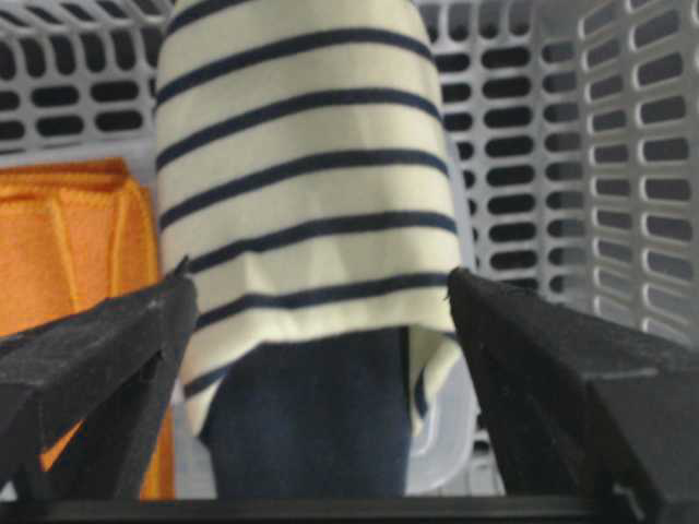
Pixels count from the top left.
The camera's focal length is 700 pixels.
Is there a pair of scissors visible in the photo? No, there are no scissors visible in the photo.
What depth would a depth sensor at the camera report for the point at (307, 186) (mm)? 196 mm
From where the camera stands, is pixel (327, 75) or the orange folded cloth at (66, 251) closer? pixel (327, 75)
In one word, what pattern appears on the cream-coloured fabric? Stripes
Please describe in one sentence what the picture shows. The picture shows a cream fabric with dark lines, a dark navy fabric and an orange cloth in a grey slotted plastic container, with black gripper fingers in the foreground.
